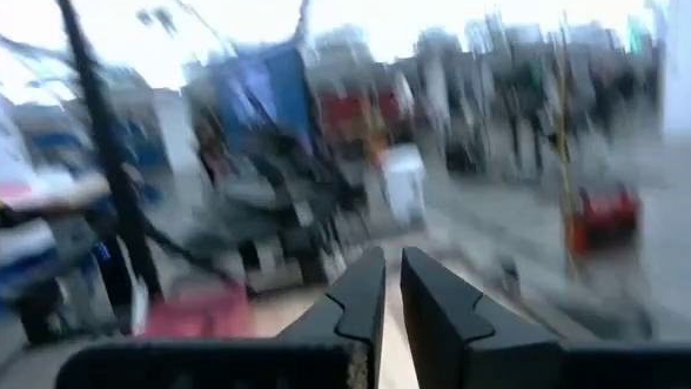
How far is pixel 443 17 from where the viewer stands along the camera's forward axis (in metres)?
4.694

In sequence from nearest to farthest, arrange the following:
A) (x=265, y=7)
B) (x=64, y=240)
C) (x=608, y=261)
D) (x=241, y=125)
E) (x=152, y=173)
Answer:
(x=241, y=125)
(x=64, y=240)
(x=608, y=261)
(x=265, y=7)
(x=152, y=173)

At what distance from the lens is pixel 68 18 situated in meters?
0.699

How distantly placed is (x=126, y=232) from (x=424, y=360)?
33.96 inches

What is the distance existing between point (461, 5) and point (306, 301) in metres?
4.812

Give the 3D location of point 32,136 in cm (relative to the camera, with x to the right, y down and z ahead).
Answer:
(-283.2, -52.0, 349.9)

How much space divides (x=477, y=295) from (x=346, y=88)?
16.646 ft

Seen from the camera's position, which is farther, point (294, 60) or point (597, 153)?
point (597, 153)

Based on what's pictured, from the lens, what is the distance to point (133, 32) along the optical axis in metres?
3.942

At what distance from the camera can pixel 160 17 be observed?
3926mm

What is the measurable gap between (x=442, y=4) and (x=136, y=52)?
3.532m

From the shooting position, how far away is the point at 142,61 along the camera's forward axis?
4003 millimetres

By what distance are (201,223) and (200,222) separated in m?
0.027

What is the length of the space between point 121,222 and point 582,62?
5.465 m

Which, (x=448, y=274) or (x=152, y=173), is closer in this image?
(x=448, y=274)

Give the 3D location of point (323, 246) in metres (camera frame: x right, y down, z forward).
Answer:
(-0.052, 0.125, 0.923)

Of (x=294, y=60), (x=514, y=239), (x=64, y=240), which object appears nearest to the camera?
(x=294, y=60)

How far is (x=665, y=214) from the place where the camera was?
2988 millimetres

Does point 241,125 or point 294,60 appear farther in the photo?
point 241,125

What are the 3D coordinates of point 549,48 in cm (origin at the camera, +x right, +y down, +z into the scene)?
(252.7, -180.4, 462.1)

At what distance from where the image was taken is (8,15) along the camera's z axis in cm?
324.2

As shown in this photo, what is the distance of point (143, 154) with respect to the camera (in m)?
4.507

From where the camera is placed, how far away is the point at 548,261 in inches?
101.63
